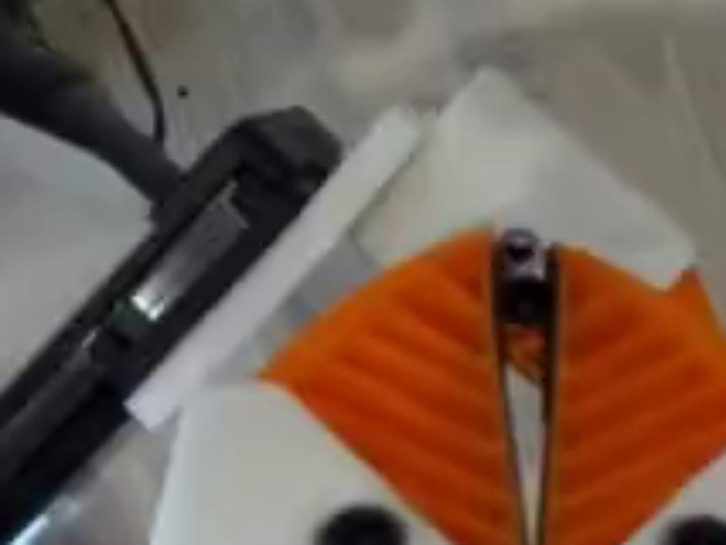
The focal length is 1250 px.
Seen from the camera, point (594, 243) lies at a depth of 217 millimeters.
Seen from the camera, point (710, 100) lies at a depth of 382 millimeters.
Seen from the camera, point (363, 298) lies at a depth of 160 millimeters.
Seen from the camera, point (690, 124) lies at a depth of 385 millimeters.
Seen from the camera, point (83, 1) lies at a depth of 414 millimeters.
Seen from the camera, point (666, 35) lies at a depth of 380 millimeters.
